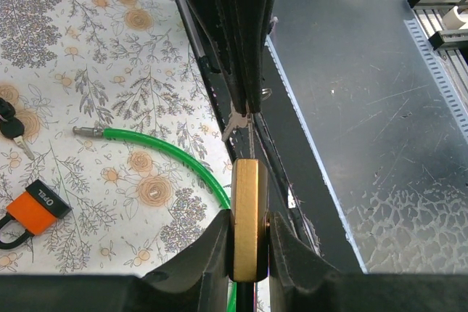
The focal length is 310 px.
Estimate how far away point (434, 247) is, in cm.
49.4
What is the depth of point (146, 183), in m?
0.384
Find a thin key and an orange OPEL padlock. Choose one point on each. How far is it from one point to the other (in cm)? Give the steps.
Thin key: at (11, 128), depth: about 34.9 cm
Orange OPEL padlock: at (39, 207), depth: about 32.0 cm
Gap in the image plane: about 10.0 cm
Depth gap = 34.9 - 32.0 = 2.9 cm
Straight-line distance = sqrt(gap in the image plane^2 + depth gap^2) = sqrt(10.0^2 + 2.9^2) = 10.4 cm
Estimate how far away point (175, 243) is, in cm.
37.4
